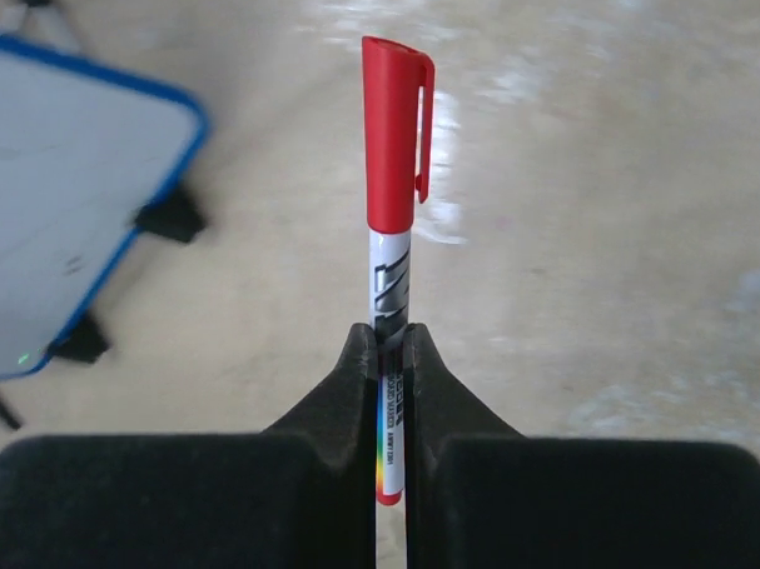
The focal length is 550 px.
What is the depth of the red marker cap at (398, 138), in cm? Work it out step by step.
Actual span ~ 4.0 cm
Opposite edges: (398, 44), (398, 233)
Apparent span = 233 - 44 = 189 px
Depth = focal length * actual span / apparent span = 550 * 4.0 / 189 = 11.6 cm
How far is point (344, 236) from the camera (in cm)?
24.0
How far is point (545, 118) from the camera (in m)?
0.18
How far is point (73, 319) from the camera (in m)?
0.34
